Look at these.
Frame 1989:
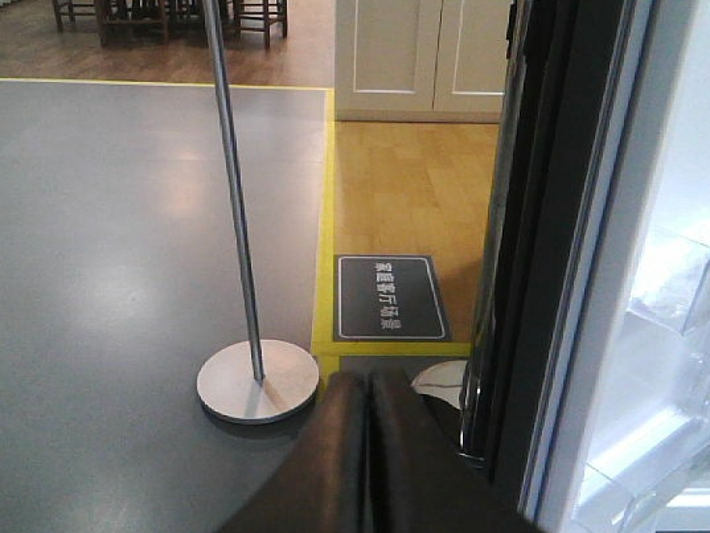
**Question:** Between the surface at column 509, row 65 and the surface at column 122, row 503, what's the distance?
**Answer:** 3.4 feet

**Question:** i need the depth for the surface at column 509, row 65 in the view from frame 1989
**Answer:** 3.5 feet

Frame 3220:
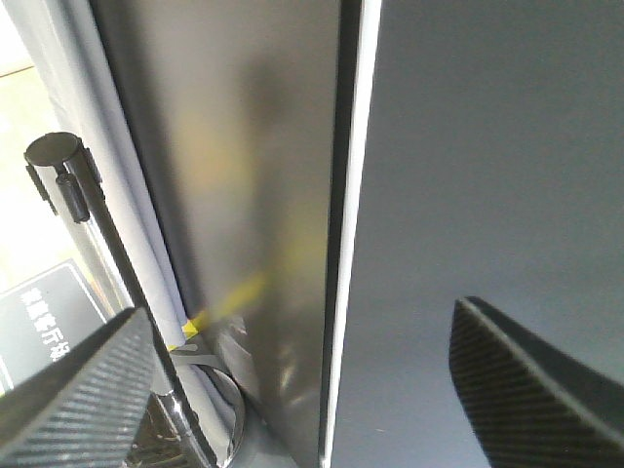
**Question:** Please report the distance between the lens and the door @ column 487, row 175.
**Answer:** 1.1 feet

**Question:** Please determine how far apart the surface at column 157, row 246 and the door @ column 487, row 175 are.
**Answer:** 3.0 feet

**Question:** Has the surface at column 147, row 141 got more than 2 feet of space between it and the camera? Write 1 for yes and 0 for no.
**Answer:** 1

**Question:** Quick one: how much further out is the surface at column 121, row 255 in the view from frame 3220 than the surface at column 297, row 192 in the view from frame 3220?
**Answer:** 0.8 feet

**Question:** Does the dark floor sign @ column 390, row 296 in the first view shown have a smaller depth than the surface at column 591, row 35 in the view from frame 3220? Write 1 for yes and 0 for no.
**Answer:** 0

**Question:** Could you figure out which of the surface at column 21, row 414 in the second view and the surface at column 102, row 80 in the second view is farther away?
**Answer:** the surface at column 102, row 80 in the second view

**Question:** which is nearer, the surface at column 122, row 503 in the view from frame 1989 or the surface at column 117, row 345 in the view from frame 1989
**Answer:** the surface at column 122, row 503 in the view from frame 1989

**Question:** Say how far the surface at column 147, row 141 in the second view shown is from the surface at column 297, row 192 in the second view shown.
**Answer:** 1.5 feet

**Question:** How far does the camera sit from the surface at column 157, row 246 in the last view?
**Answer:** 3.7 feet

